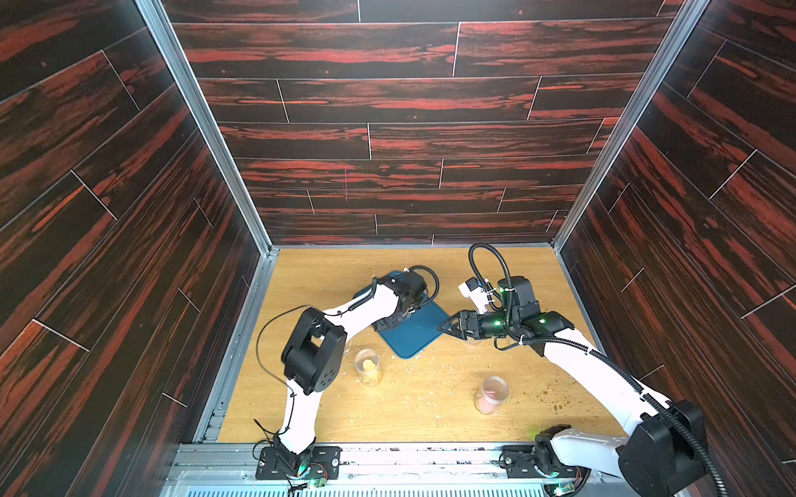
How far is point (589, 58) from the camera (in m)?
0.75
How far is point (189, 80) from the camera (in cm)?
77.6
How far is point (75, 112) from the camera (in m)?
0.53
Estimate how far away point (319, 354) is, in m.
0.52
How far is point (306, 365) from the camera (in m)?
0.53
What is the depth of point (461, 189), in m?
1.03
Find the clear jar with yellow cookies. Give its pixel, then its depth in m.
(367, 362), 0.860 m
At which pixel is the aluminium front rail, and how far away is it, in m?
(371, 469), 0.751 m
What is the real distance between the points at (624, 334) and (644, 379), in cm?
13.7
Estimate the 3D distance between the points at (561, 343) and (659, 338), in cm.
46.0
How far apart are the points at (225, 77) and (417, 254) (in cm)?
79.0
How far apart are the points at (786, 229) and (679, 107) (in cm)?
38.4
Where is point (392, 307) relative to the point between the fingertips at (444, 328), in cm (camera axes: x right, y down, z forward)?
-12.9, -6.5, -10.8
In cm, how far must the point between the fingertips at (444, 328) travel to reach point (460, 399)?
24.0
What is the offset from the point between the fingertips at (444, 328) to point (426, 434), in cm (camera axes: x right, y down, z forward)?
-4.1, 28.6, 3.0
